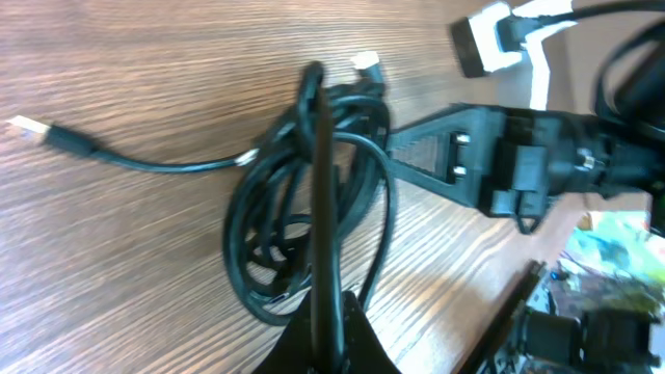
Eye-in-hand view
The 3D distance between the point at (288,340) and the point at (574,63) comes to 91.1 centimeters.
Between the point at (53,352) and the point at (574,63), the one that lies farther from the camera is the point at (574,63).
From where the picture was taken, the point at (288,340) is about 6.5 centimeters away.
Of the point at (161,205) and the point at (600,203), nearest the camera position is the point at (161,205).
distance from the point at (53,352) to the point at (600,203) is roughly 99.5 centimeters
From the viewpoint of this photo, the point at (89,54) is 17.5 centimeters away.
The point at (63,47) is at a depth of 16.8 centimeters.
